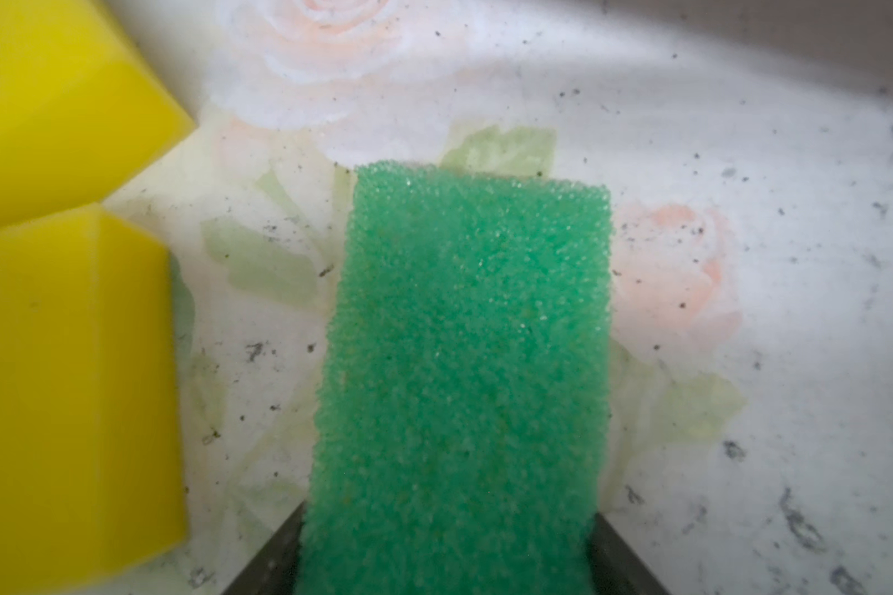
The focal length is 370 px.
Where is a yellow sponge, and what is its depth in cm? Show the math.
Pixel: (54, 459)
Edges: (33, 221), (57, 589)
Apparent size = √((57 − 33)² + (589 − 221)²) = 369 px
Physical size ≈ 8.3 cm
Distance from the camera = focal length × physical size ÷ apparent size = 370 × 8.3 ÷ 369 = 8.3 cm
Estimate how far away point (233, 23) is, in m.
0.14
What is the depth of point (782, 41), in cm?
12.7
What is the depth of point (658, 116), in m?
0.12
